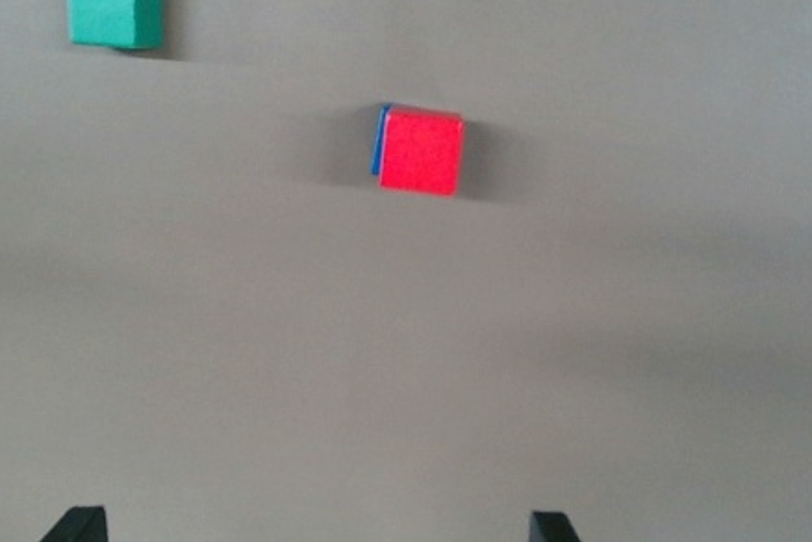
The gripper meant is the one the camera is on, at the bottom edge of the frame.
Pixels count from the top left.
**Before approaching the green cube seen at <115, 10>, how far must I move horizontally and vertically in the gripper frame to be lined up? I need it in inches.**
It's 6.5in to the left and 7.8in up.

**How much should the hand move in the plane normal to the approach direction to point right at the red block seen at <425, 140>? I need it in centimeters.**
You'd move 4.8cm to the right and 10.7cm up.

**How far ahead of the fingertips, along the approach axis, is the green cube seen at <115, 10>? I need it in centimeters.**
35.9cm from the fingertips.

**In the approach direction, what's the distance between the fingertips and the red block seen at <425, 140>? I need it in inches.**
About 12.5in along the axis.

